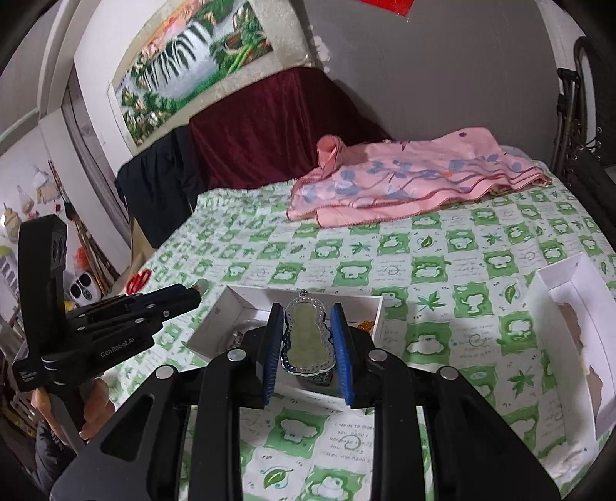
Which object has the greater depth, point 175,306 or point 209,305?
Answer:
point 209,305
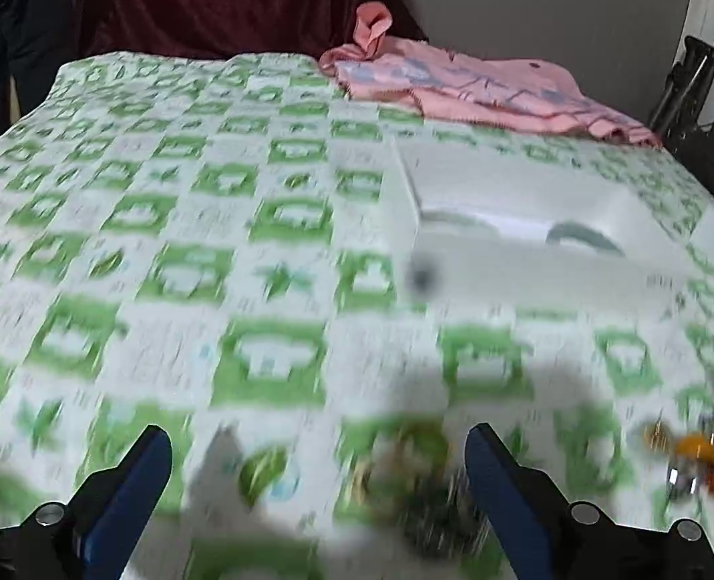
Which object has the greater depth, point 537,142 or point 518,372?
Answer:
point 537,142
